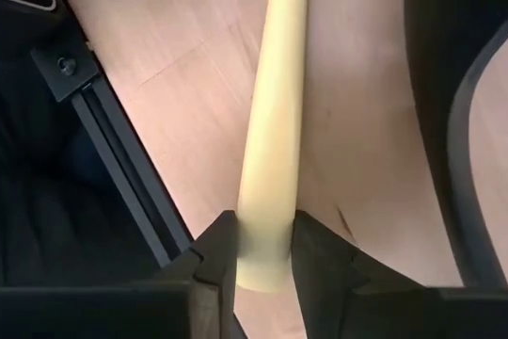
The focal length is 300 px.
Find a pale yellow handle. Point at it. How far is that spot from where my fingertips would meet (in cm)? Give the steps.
Where the fingertips would meet: pixel (269, 222), depth ≈ 10.9 cm
Pale yellow handle: pixel (271, 164), depth ≈ 9.2 cm
Forward = object depth − fingertip depth = 9.2 − 10.9 = -1.7 cm
Right of the fingertips ≈ -0.1 cm
Down from the fingertips ≈ -2.1 cm
Total distance = √(forward² + right² + down²) = √((-1.7)² + (-0.1)² + (-2.1)²) = 2.7 cm
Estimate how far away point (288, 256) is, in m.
0.10
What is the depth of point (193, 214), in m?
0.10
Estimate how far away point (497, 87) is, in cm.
8.0
